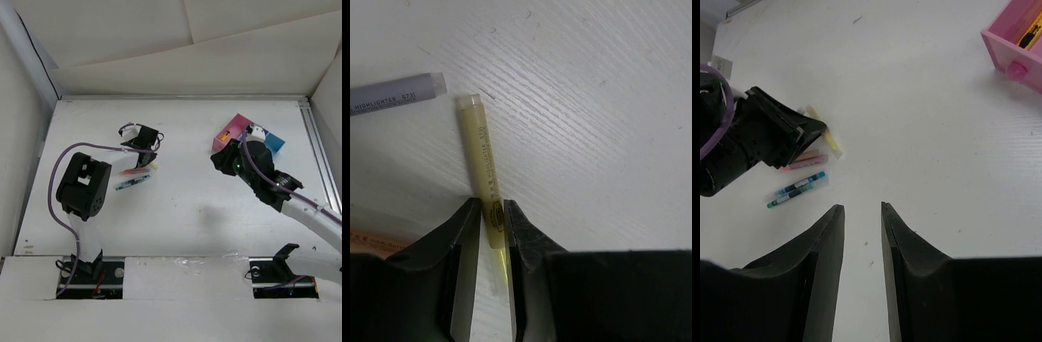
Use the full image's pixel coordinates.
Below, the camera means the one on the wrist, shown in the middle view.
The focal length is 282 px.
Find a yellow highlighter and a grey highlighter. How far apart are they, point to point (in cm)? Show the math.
Yellow highlighter: pixel (477, 141), depth ≈ 13.9 cm
Grey highlighter: pixel (357, 105), depth ≈ 11.9 cm
Difference in the image plane ≈ 5.1 cm
Depth difference = 13.9 − 11.9 = 2.0 cm
Total distance = √(difference in the image plane² + depth difference²) = √(5.1² + 2.0²) = 5.5 cm
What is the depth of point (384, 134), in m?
0.13
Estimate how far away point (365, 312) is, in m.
0.03
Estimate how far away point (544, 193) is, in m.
0.16
